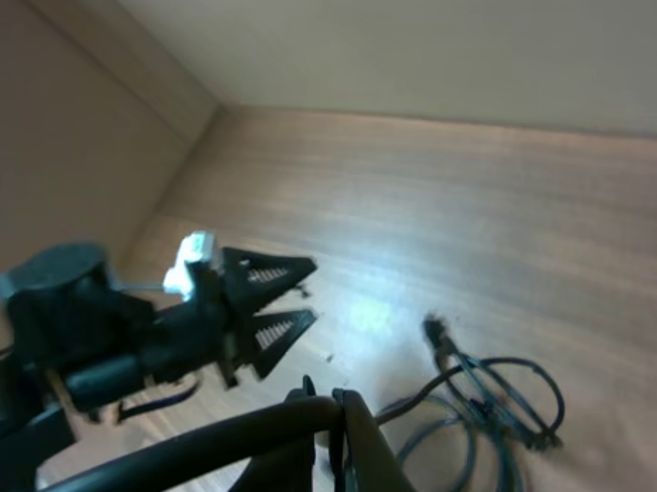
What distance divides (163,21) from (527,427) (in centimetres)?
82.6

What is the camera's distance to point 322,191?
733 mm

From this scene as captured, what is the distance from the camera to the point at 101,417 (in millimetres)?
348

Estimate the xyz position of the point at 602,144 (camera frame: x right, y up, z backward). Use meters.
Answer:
(0.316, 0.117, -0.526)

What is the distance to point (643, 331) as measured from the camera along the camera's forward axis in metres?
0.43

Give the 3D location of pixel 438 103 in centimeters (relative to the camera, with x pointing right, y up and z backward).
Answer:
(15.3, 19.9, -63.9)

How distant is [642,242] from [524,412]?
0.21 meters

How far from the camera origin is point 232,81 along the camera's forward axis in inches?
34.92

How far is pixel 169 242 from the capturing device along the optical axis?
0.89 meters

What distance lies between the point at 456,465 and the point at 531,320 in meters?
0.17

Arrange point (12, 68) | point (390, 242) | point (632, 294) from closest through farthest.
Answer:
point (632, 294), point (390, 242), point (12, 68)

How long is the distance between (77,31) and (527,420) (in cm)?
91.3

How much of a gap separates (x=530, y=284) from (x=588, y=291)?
0.185 ft

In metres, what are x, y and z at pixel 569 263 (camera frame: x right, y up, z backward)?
(0.258, -0.019, -0.489)

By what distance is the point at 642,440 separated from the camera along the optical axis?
0.39m

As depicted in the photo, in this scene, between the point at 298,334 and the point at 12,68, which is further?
the point at 12,68

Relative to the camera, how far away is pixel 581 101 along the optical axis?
0.51 m

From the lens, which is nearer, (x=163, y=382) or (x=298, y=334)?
(x=163, y=382)

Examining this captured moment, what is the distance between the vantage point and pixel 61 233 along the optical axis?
2.828 ft

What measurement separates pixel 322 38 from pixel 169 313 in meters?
0.45

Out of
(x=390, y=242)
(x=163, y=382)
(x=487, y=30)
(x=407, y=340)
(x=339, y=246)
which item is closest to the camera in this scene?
(x=163, y=382)

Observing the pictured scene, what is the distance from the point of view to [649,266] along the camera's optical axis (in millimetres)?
449

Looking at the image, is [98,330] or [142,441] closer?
[98,330]
